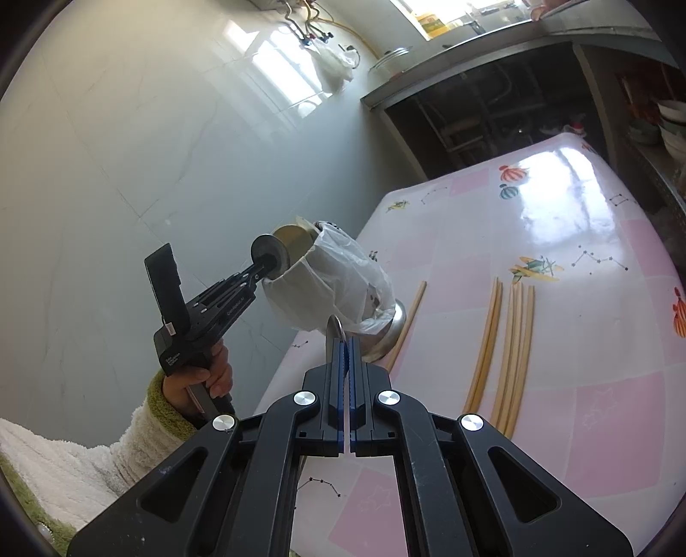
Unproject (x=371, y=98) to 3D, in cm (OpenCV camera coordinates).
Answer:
(10.3, -88.6, 104.9)

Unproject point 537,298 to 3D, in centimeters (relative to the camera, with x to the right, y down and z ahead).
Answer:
(20.5, 1.8, 23.6)

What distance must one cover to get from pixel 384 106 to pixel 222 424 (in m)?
1.379

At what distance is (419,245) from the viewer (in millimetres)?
456

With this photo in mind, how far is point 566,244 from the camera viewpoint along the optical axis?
0.245 m

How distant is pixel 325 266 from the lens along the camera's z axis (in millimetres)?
272

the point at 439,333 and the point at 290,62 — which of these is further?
the point at 290,62

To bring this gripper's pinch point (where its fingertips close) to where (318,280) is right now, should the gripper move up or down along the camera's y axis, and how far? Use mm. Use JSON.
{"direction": "up", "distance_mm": 38}

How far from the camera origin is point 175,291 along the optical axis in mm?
203

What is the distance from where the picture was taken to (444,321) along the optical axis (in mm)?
306

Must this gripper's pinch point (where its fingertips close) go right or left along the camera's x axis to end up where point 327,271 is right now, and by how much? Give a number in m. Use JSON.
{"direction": "left", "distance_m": 0.025}

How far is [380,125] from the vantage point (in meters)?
1.144

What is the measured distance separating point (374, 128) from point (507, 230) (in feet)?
3.370

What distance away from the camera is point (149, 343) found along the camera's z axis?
1.631 ft

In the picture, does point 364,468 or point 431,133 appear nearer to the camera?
point 364,468

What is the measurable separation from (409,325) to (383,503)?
0.222m

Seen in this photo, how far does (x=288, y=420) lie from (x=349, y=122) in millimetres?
1191

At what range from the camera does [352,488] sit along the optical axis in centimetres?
21.2

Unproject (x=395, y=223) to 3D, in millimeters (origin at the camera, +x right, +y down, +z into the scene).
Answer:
(100, -132, 575)

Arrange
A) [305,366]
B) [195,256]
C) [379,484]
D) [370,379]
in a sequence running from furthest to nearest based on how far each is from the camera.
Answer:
[195,256], [305,366], [379,484], [370,379]

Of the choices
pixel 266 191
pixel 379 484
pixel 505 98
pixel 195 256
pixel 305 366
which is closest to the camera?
pixel 379 484

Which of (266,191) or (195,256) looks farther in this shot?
(266,191)

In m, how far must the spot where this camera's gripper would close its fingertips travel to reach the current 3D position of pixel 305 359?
0.318

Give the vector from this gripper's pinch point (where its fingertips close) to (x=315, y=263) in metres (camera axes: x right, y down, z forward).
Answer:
(-0.037, -0.056, 0.139)

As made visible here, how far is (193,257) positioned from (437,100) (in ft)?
5.153

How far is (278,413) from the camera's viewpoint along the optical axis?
2.74 inches

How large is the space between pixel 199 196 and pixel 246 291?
1.735ft
